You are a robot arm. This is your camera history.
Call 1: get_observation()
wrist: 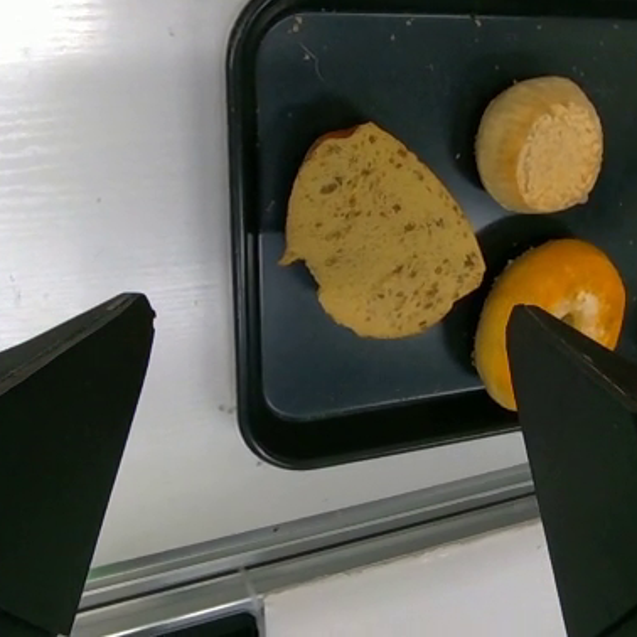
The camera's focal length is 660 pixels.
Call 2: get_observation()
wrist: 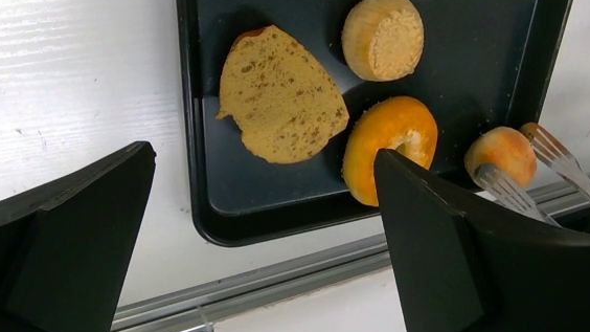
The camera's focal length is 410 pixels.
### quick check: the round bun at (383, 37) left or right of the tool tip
right

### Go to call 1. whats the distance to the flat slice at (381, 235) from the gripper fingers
about 16.0 cm

